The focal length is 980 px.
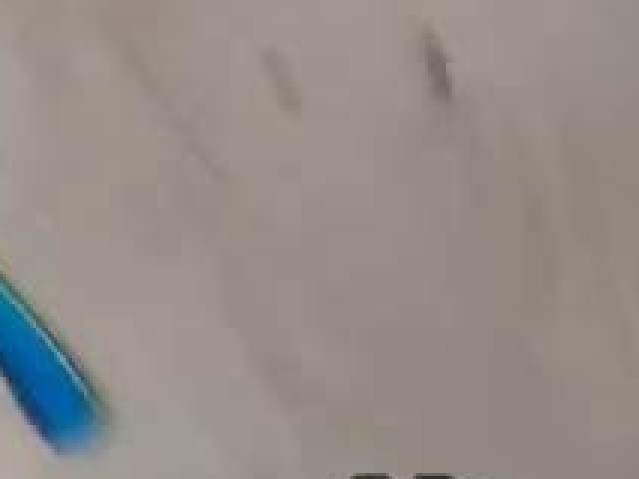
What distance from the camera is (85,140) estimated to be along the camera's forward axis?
0.616 ft

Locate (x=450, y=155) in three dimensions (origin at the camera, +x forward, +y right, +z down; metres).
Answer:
(0.167, 0.022, -0.014)

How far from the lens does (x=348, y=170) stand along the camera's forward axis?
173 mm

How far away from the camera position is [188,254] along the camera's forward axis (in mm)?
187

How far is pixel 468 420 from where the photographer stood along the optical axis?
177mm

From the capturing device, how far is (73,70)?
0.606 feet

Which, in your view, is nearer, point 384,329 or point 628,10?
point 628,10

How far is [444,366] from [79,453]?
0.083 meters

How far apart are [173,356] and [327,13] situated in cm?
7.3

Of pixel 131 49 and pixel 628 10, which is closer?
pixel 628 10

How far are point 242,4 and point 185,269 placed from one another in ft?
0.164

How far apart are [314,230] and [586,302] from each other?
4.9 cm

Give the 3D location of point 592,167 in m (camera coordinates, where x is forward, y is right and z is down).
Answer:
(0.160, 0.044, -0.011)

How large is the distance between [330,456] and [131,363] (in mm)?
45

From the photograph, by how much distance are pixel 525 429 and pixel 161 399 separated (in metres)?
0.073

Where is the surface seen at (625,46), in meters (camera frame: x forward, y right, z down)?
(0.155, 0.047, -0.029)

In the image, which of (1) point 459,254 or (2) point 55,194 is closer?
(1) point 459,254

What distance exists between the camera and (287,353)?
0.607 feet

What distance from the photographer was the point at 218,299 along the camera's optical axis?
7.36 inches

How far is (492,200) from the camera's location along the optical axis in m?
0.166

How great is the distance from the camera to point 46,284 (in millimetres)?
198
